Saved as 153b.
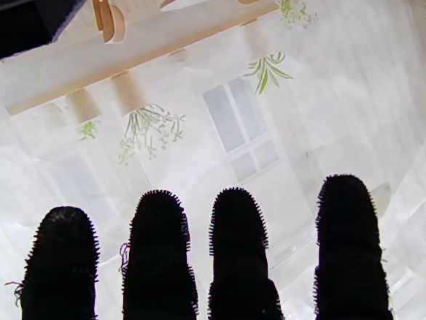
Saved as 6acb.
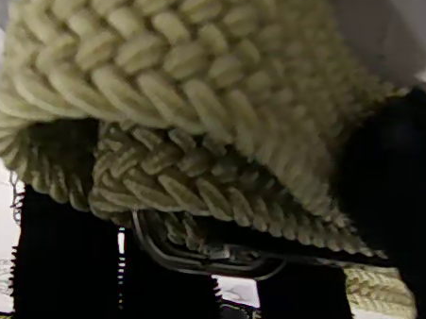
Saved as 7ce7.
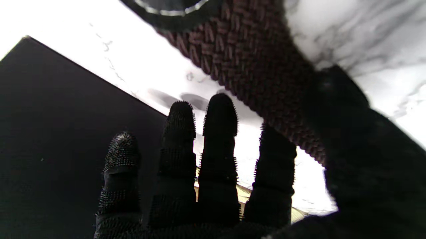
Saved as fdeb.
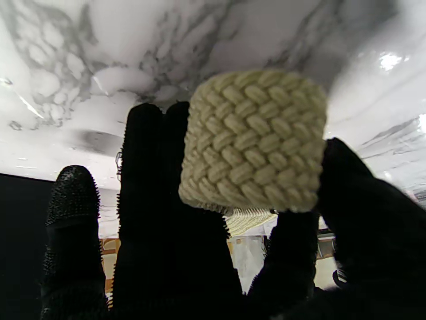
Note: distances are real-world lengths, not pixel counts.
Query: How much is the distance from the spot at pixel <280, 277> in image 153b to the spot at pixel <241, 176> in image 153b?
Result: 17.8 centimetres
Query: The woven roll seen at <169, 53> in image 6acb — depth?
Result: 6.7 centimetres
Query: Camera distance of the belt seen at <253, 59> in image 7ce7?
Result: 7.9 centimetres
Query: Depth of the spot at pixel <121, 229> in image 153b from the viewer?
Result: 53.1 centimetres
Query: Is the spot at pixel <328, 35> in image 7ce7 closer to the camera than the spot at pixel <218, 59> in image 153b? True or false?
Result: true
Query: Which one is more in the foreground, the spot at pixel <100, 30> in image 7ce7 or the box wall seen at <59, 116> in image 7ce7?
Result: the spot at pixel <100, 30> in image 7ce7
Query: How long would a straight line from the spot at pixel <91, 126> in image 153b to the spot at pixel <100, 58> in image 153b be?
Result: 8.6 centimetres
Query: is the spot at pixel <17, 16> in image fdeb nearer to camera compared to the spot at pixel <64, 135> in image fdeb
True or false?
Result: true
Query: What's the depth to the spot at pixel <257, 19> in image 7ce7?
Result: 7.1 centimetres
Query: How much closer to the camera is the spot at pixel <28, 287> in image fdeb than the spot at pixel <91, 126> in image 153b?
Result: 37.1 centimetres
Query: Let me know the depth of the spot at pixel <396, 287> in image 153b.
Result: 75.5 centimetres
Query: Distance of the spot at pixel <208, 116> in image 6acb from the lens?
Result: 6.8 centimetres
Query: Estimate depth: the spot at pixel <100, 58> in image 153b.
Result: 51.0 centimetres
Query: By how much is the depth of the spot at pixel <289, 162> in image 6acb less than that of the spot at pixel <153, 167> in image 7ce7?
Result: 7.7 centimetres
